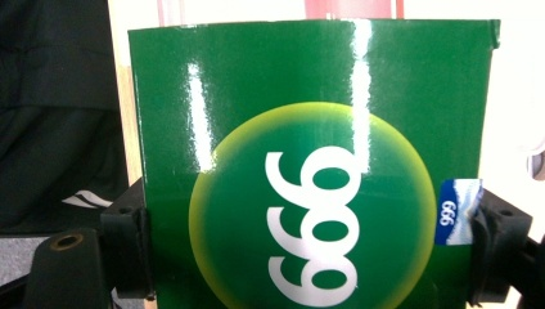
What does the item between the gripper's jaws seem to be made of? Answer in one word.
Cardboard
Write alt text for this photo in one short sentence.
A glossy green box with a round logo and white lettering sits between two black gripper jaws.
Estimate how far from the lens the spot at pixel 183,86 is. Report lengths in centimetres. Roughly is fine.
6 cm
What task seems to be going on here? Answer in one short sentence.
A gripper seems to be grasping or holding a boxy item between its two jaws.
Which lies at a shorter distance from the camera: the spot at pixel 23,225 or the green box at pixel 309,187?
the green box at pixel 309,187
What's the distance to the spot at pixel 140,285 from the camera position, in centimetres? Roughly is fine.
7 cm
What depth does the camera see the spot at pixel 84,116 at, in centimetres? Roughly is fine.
28 cm
